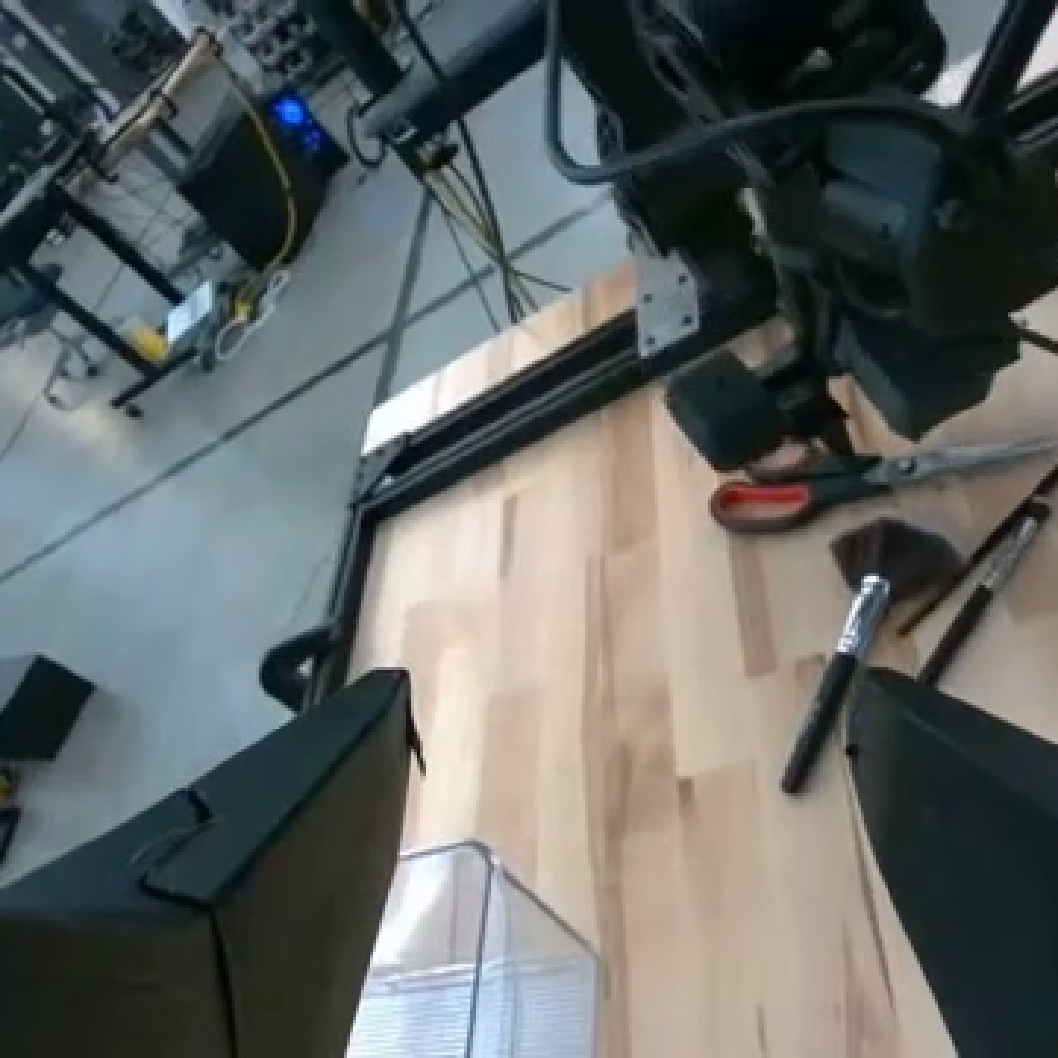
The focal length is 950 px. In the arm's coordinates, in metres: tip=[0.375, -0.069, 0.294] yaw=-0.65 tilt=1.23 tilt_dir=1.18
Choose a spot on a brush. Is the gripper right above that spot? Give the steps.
Brush: at (894, 556)
Where the gripper would land: below the image
Gap right in the image ≈ -0.012 m
Gap up in the image ≈ 0.271 m
Image right, in the arm's axes = (cos(yaw), sin(yaw)) = (cos(-0.65), sin(-0.65)) = (0.796, -0.605)
Image up, in the arm's axes = (-sin(yaw), cos(yaw)) = (0.605, 0.796)
Move = gap right · image right + gap up · image up = -0.012 · (0.796, -0.605) + 0.271 · (0.605, 0.796) = (0.154, 0.223) m
Goal = tip + move = (0.375, -0.069) + (0.154, 0.223) = (0.529, 0.154) m
Distance to move = √(0.154² + 0.223²) = 0.271 m
Lined up (within 0.02 m)? 0.271 ≥ 0.02, so no
